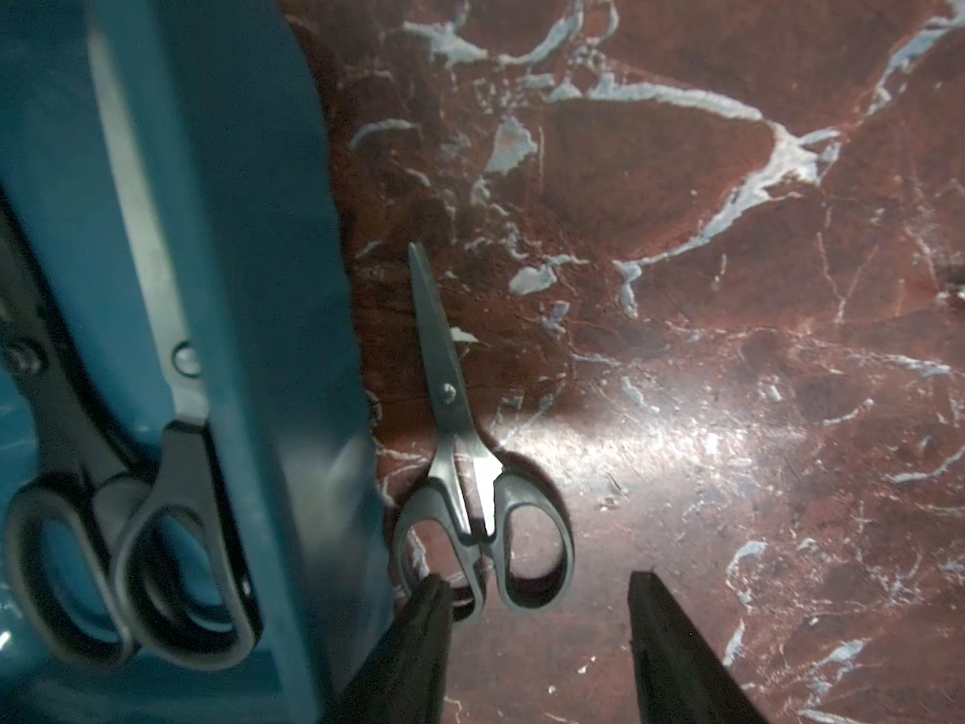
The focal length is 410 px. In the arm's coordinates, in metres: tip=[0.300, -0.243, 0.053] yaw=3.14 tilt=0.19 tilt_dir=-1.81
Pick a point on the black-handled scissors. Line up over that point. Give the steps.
Black-handled scissors: pixel (95, 491)
Spot straight below the gripper: (534, 495)
Error right in the picture ~ -0.131 m
Error up in the picture ~ 0.007 m
Picture right, in the arm's axes = (cos(yaw), sin(yaw)) = (cos(3.14), sin(3.14)) = (-1.000, 0.002)
Picture up, in the arm's axes = (-sin(yaw), cos(yaw)) = (-0.002, -1.000)
Move = error right * picture right + error up * picture up = -0.131 * (-1.000, 0.002) + 0.007 * (-0.002, -1.000) = (0.131, -0.007) m
Target = tip + move = (0.300, -0.243) + (0.131, -0.007) = (0.431, -0.250) m
Length of the move = sqrt(0.131**2 + (-0.007)**2) = 0.131 m
Lined up already (within 0.02 m)? 0.131 >= 0.02, so no
